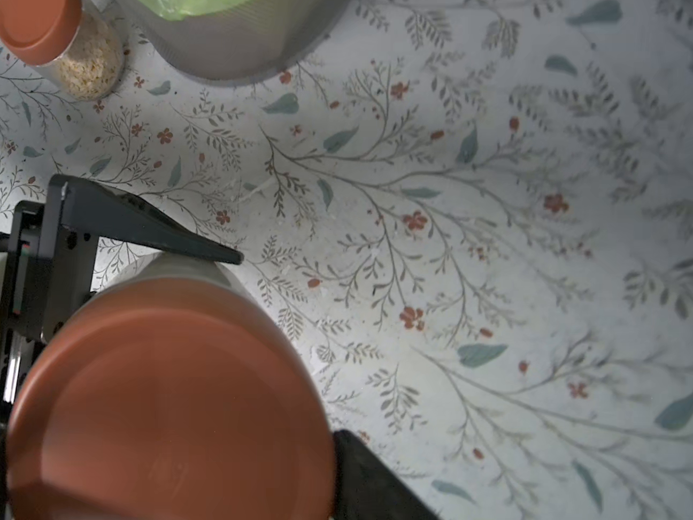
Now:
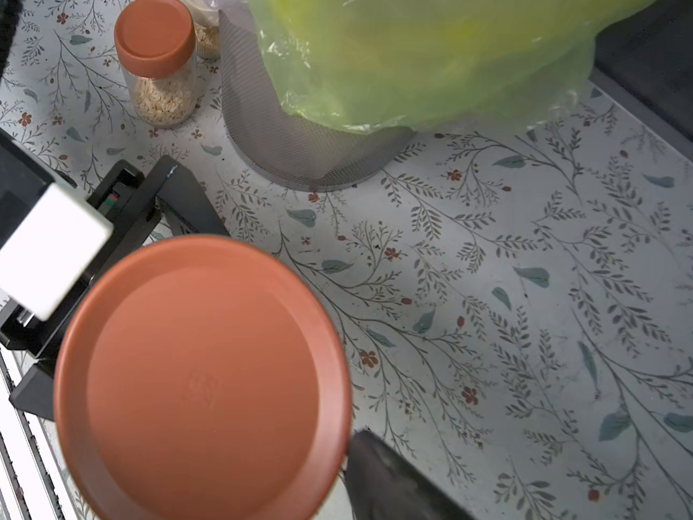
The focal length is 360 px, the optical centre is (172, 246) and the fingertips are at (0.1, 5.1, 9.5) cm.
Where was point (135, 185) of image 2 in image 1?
[39, 224]
